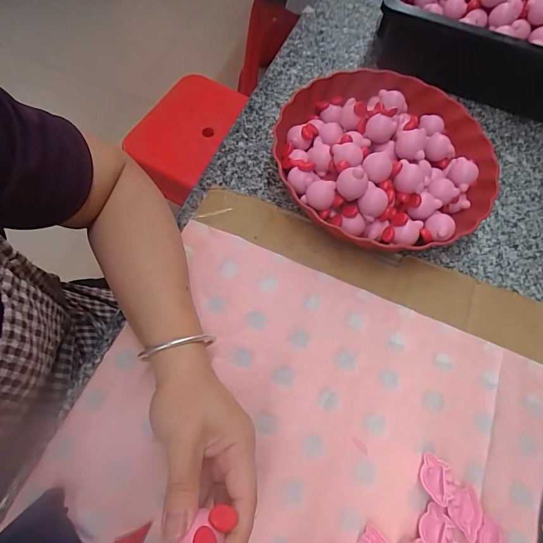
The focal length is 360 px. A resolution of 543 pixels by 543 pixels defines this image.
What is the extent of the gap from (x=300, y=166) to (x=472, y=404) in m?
0.28

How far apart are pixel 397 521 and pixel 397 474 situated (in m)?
0.03

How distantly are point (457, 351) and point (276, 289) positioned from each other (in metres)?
0.19

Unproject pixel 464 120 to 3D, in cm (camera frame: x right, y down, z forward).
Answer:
(22.9, -18.0, 43.3)

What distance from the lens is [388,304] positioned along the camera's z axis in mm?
370

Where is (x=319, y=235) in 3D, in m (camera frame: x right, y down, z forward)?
(0.052, -0.039, 0.397)

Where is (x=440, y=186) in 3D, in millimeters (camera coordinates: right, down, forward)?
(178, -89, 381)

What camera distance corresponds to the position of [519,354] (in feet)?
1.18

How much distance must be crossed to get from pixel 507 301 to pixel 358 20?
1.537ft

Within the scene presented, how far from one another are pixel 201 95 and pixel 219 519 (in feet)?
2.56

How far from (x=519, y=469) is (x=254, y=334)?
25.7 cm

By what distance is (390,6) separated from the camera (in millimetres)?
430

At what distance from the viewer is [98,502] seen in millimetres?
280

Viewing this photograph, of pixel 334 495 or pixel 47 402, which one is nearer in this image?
pixel 334 495

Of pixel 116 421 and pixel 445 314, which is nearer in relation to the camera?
pixel 116 421

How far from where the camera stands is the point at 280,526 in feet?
0.94

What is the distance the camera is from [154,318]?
29.1cm

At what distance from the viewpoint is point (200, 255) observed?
370mm

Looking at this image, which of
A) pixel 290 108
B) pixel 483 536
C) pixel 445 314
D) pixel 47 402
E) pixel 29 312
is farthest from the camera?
pixel 290 108

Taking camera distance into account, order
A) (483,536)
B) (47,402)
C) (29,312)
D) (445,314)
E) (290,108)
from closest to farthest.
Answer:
1. (29,312)
2. (483,536)
3. (47,402)
4. (445,314)
5. (290,108)

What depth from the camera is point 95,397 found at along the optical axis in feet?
1.02

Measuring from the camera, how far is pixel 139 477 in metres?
0.29

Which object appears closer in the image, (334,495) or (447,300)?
(334,495)
